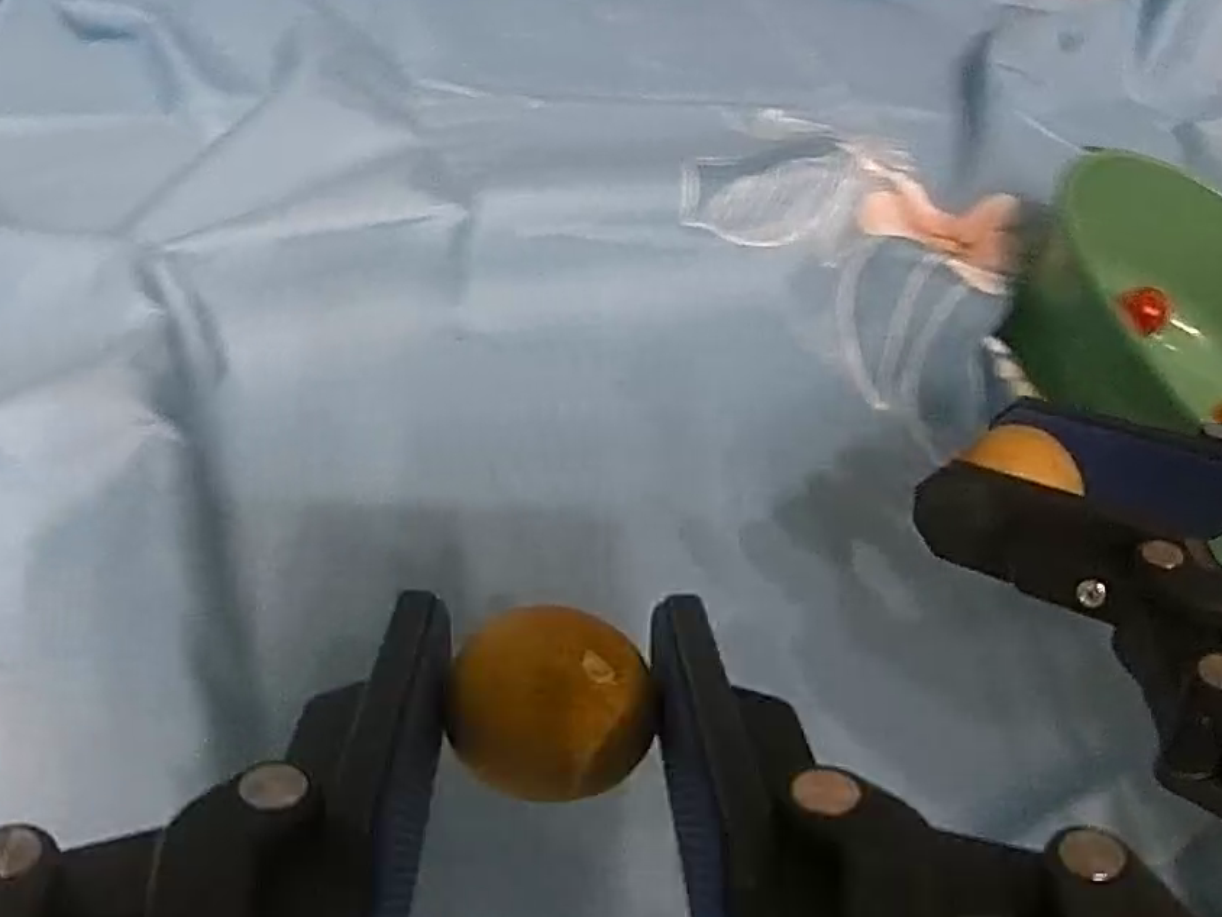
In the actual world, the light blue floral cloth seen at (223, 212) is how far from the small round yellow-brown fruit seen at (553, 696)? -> 23.3 centimetres.
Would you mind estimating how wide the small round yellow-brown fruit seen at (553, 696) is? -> 2.5 centimetres.
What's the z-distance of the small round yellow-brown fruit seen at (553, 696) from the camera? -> 10.2 centimetres.
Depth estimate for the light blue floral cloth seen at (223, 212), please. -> 28.0 centimetres.
